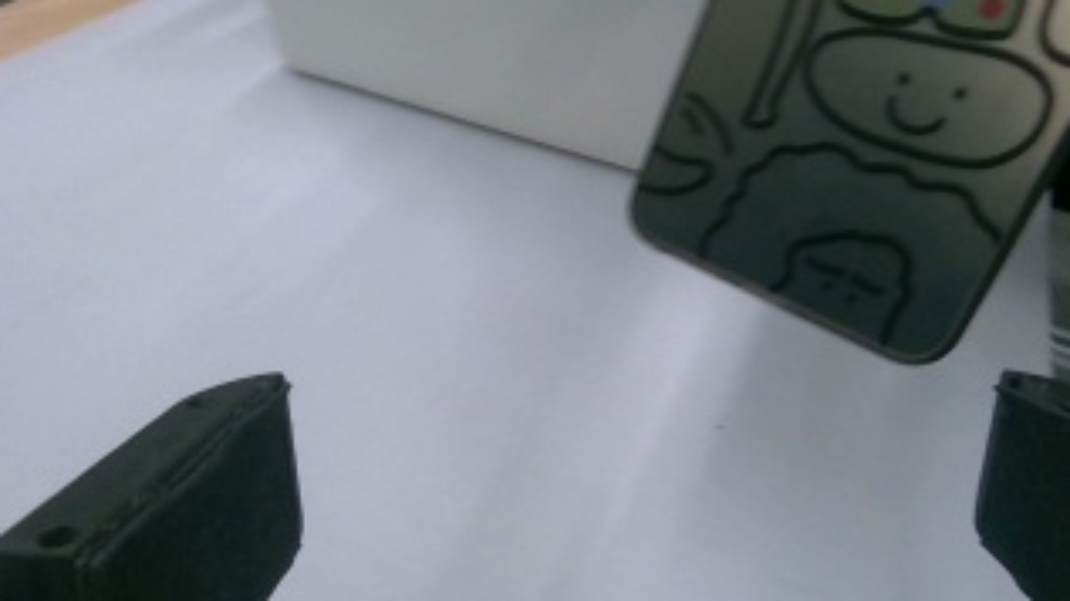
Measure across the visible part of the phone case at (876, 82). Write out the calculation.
True size ≈ 7.4 cm
Endpoints: (711, 2), (1054, 168)
Apparent size = sqrt((1054 - 711)^2 + (168 - 2)^2) = 381 px
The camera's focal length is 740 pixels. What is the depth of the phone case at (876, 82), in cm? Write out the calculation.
Distance from the camera = focal length * true size / apparent size = 740 * 7.4 / 381 = 14.4 cm
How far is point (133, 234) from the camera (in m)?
0.288
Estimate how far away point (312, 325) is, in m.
0.262
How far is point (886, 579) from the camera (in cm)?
21.2
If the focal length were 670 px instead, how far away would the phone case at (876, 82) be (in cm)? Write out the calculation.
Distance from the camera = focal length * true size / apparent size = 670 * 7.4 / 381 = 13.0 cm
